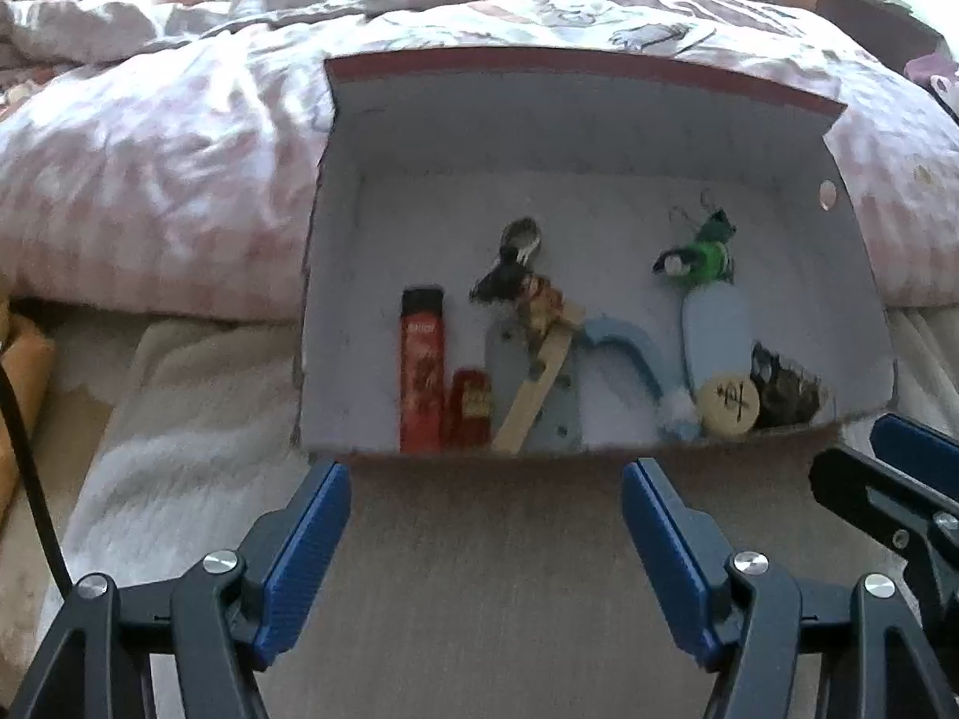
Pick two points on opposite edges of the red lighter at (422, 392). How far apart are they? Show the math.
Actual span ≈ 7.8 cm
Opposite edges: (422, 287), (422, 453)
Span in pixels = 453 − 287 = 166 px
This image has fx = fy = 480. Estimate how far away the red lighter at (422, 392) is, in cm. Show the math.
Depth = focal length × actual span / span in pixels = 480 × 7.8 / 166 = 22.6 cm
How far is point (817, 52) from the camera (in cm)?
37.7
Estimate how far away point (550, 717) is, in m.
0.138
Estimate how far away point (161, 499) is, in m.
0.192
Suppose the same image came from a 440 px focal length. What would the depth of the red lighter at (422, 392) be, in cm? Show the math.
Depth = focal length × actual span / span in pixels = 440 × 7.8 / 166 = 20.7 cm
